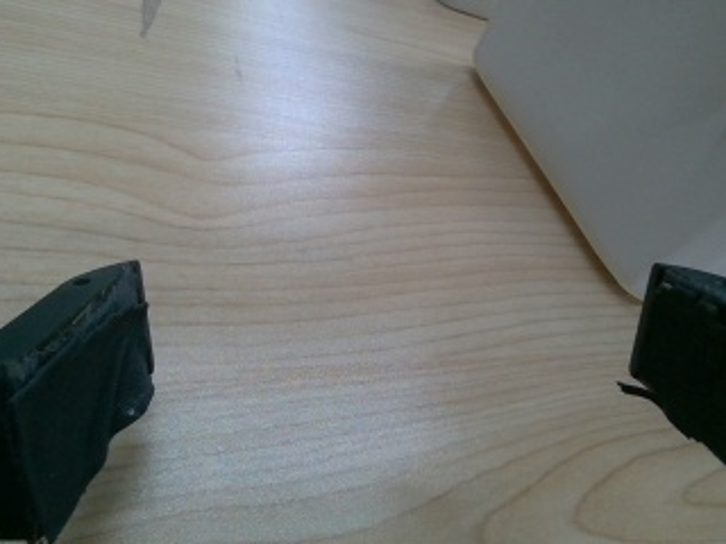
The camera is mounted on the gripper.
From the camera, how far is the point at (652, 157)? approximately 176 mm
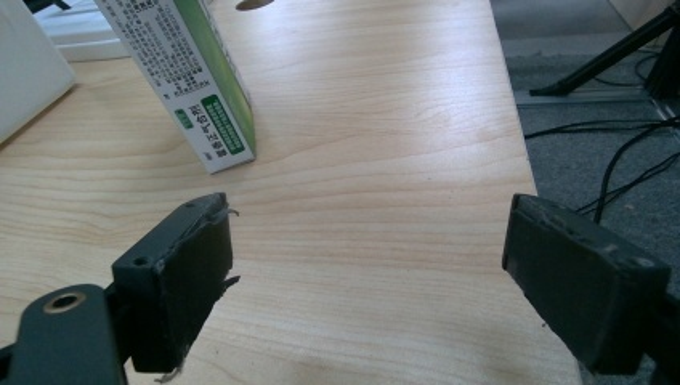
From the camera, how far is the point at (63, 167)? approximately 230 mm
